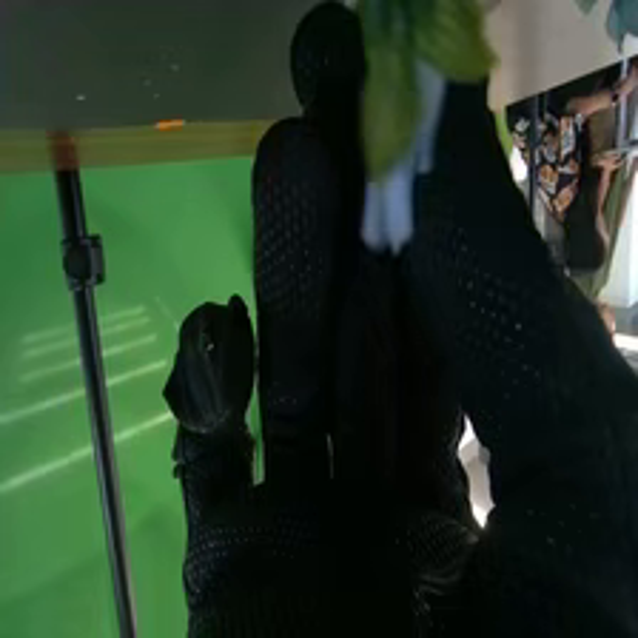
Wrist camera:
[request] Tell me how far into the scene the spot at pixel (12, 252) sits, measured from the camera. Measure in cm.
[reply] 86.8 cm.
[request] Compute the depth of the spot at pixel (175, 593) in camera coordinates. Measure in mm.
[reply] 1159 mm.
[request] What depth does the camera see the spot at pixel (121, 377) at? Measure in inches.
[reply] 40.0 in.
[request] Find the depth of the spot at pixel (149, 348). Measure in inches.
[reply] 41.8 in.
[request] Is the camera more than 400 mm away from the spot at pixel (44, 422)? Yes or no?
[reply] Yes.
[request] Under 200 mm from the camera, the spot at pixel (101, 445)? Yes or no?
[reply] No.
